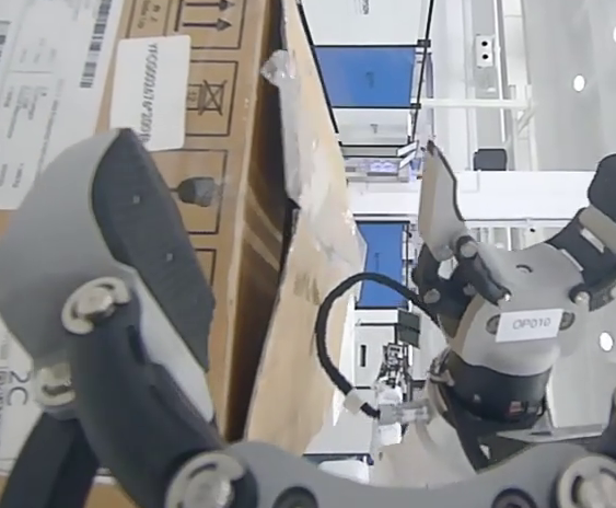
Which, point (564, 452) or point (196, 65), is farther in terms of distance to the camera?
point (196, 65)

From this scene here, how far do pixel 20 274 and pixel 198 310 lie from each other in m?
0.03

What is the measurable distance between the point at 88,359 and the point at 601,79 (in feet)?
20.51

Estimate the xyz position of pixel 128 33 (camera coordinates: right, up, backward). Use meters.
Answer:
(-0.077, 0.092, -0.221)

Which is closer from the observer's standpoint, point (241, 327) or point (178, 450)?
point (178, 450)

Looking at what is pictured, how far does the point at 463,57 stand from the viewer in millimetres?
6028

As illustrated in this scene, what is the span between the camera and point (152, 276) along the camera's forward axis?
0.321ft

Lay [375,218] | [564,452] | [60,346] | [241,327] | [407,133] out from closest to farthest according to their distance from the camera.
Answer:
[564,452] < [60,346] < [241,327] < [407,133] < [375,218]

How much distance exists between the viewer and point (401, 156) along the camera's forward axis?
5906 mm

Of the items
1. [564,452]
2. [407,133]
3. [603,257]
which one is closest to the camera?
[564,452]

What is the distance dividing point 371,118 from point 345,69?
112.0cm

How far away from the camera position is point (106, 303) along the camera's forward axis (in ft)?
0.29

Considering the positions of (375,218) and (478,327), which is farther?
(375,218)

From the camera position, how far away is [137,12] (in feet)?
0.73

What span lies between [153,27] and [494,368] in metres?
0.23

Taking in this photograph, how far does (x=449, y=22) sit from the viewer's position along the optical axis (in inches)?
233.76

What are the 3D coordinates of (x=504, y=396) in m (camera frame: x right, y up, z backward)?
(0.102, -0.075, -0.276)

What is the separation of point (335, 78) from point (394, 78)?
54.2cm

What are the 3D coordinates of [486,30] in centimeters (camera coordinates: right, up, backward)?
(219.8, 276.4, -595.5)

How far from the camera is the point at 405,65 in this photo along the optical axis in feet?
14.25

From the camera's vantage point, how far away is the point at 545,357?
0.27 metres

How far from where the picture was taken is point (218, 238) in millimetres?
205

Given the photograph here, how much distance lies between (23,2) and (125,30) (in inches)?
2.04
